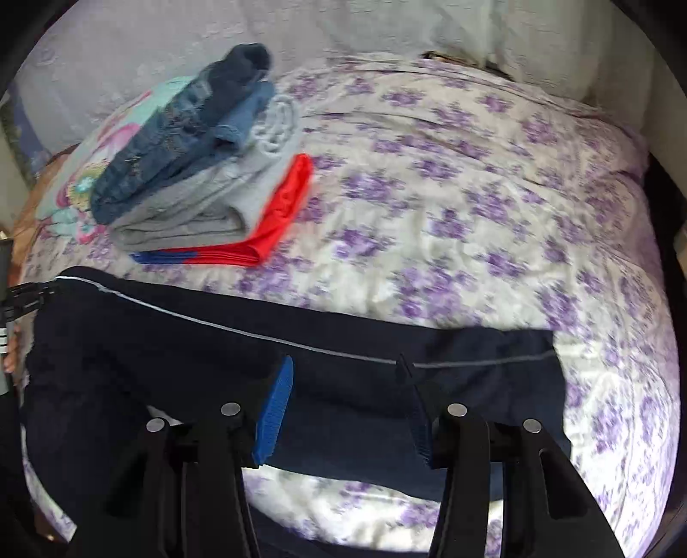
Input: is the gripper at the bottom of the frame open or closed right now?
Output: It's open, with a wide gap between the two fingers.
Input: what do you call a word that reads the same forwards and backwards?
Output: a palindrome
Input: Tell me how far into the scene the floral bed near (472, 206) sits, measured from the camera. (Unit: m) Format: JSON
Output: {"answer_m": 0.281}
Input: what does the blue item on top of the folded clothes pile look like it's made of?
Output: denim
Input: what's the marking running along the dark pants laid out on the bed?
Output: a thin light grey stripe
